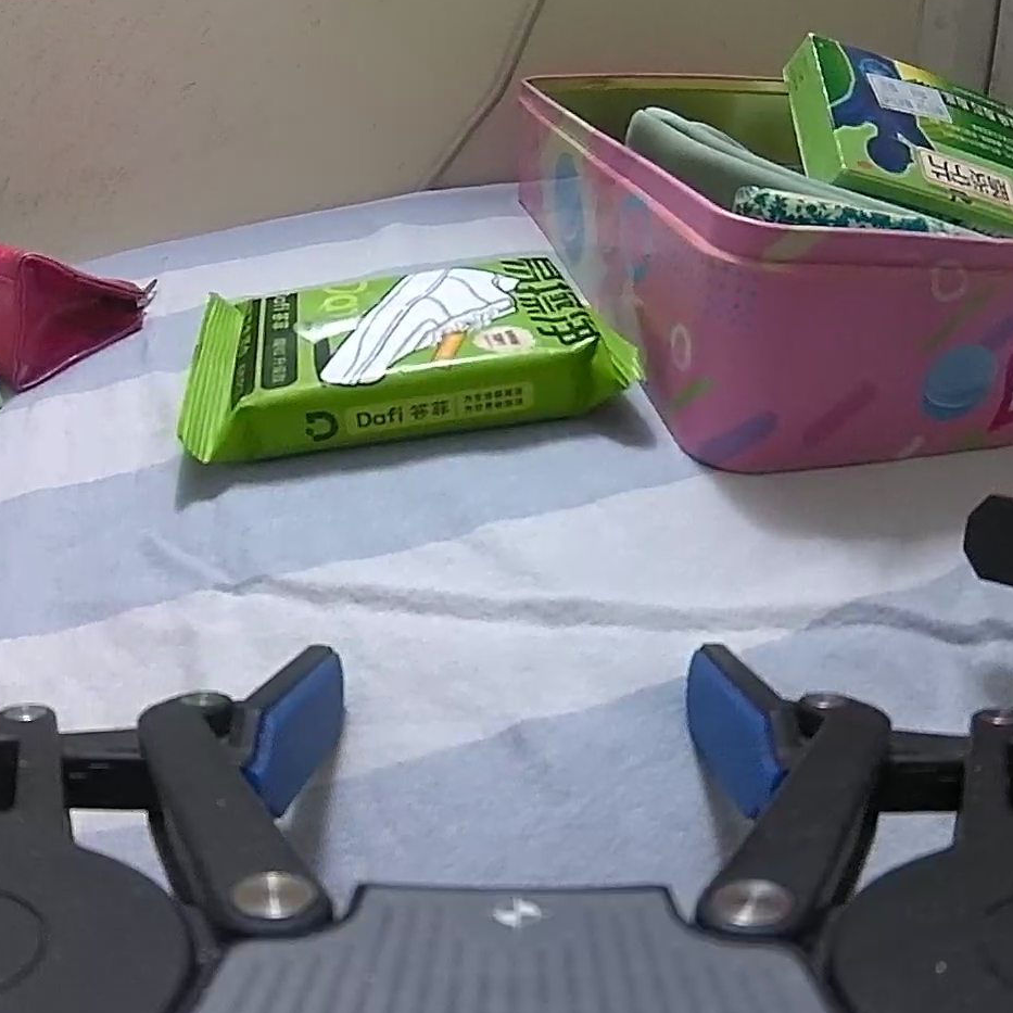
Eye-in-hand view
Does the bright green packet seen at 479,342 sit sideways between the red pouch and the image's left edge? no
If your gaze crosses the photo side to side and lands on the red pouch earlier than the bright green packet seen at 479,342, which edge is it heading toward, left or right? right
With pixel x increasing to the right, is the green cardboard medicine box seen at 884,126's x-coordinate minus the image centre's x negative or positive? positive
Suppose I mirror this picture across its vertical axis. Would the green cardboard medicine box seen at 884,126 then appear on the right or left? left
